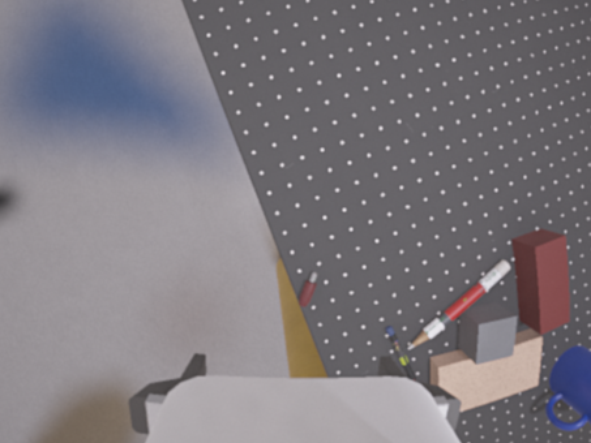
Q: What is the depth value of the block at pixel (487, 332)?
A: 417 mm
Q: What is the depth value of the mug at pixel (589, 390)?
A: 413 mm
Q: What is the depth value of the pen at pixel (401, 353)?
A: 457 mm
Q: What is the depth value of the spot at (188, 172)?
A: 1275 mm
Q: What is the depth value of the marker at pixel (462, 302)?
A: 449 mm
Q: What is the depth value of the plug at pixel (308, 291)?
A: 432 mm
